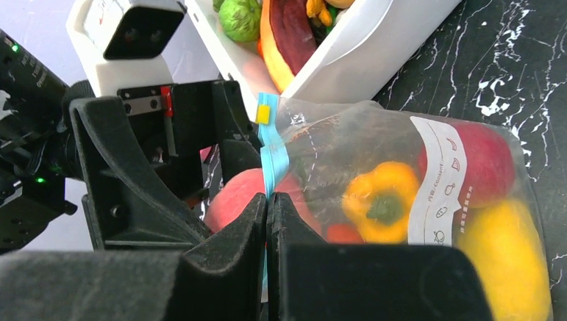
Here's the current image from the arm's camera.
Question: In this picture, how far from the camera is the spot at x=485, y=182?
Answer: Roughly 9.9 inches.

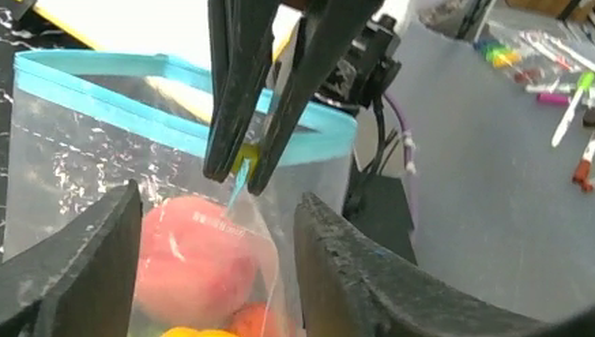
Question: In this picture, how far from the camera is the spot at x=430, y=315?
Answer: Roughly 3.0 inches.

